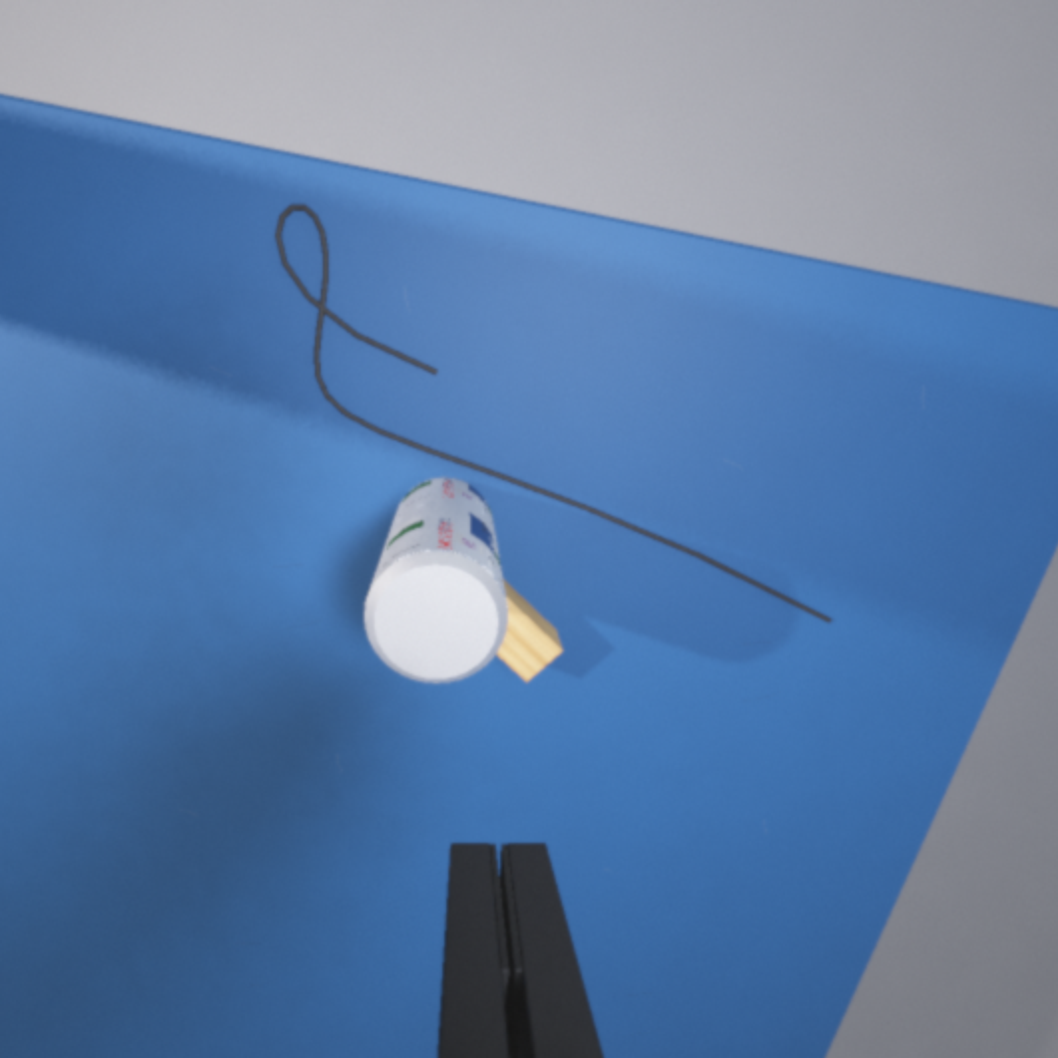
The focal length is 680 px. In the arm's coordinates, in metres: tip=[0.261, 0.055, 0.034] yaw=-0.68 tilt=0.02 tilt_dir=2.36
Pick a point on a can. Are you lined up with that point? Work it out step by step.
Can: pixel (439, 586)
Going straight down, the gripper lands at: (477, 603)
Error right in the picture ≈ -0.014 m
Error up in the picture ≈ 0.006 m
Picture right, in the arm's axes = (cos(yaw), sin(yaw)) = (cos(-0.68), sin(-0.68)) = (0.778, -0.629)
Picture up, in the arm's axes = (-sin(yaw), cos(yaw)) = (0.629, 0.778)
Move = error right * picture right + error up * picture up = -0.014 * (0.778, -0.629) + 0.006 * (0.629, 0.778) = (-0.007, 0.013) m
Goal = tip + move = (0.261, 0.055) + (-0.007, 0.013) = (0.254, 0.068) m
Length of the move = sqrt((-0.007)^2 + 0.013^2) = 0.015 m
Lined up (within 0.02 m)? 0.015 < 0.02, so yes
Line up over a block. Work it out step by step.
Block: pixel (527, 638)
Going straight down, the gripper lands at: (477, 603)
Error right in the picture ≈ 0.030 m
Error up in the picture ≈ -0.063 m
Picture right, in the arm's axes = (cos(yaw), sin(yaw)) = (cos(-0.68), sin(-0.68)) = (0.778, -0.629)
Picture up, in the arm's axes = (-sin(yaw), cos(yaw)) = (0.629, 0.778)
Move = error right * picture right + error up * picture up = 0.030 * (0.778, -0.629) + (-0.063) * (0.629, 0.778) = (-0.016, -0.068) m
Goal = tip + move = (0.261, 0.055) + (-0.016, -0.068) = (0.245, -0.013) m
Length of the move = sqrt((-0.016)^2 + (-0.068)^2) = 0.070 m
Lined up before the move (within 0.02 m)? 0.070 >= 0.02, so no
